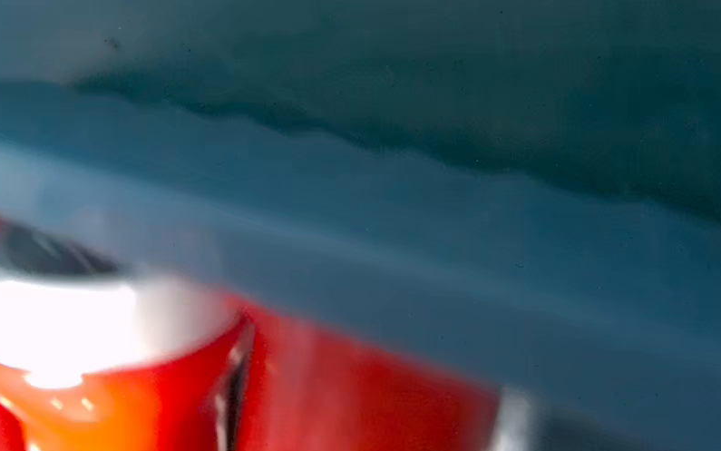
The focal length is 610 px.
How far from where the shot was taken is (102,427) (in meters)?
0.09

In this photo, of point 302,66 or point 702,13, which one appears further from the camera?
point 302,66

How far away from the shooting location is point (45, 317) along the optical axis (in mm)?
78

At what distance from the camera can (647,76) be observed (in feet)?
0.28

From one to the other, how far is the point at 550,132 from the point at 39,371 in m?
0.08

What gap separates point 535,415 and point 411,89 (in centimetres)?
5.4

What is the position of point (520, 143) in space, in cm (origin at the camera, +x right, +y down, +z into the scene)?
(2.4, -1.2, 9.4)

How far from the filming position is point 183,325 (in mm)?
83

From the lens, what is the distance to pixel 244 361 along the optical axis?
0.10m

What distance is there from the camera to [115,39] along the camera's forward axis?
120 mm

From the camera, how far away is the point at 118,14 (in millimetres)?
118

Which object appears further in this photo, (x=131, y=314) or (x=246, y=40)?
(x=246, y=40)

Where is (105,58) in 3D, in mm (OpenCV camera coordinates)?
(-53, -33, 123)

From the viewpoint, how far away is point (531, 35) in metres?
0.09

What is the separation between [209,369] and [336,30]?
0.06 meters

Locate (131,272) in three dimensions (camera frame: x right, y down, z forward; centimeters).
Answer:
(-3.1, 0.6, 7.9)

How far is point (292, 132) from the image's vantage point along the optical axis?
10.9 cm

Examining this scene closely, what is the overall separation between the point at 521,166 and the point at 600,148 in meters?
0.01

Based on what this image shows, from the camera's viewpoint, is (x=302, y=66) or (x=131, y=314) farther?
(x=302, y=66)
